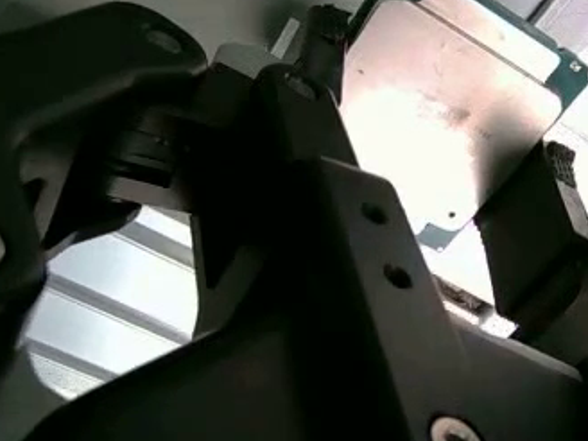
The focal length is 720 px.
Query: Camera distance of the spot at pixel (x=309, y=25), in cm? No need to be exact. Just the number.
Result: 15
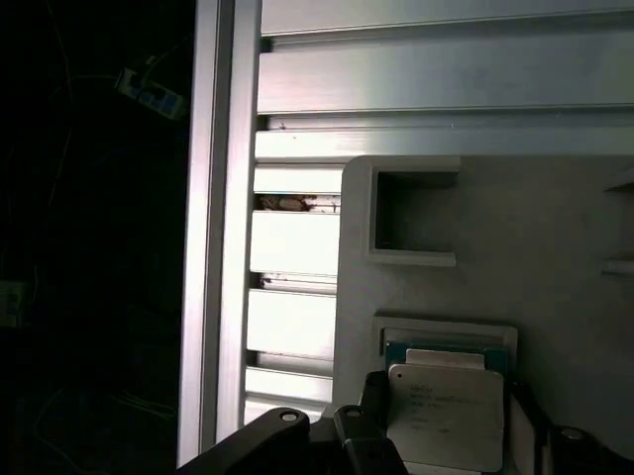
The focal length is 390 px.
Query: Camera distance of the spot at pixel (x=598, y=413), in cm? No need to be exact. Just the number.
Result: 16
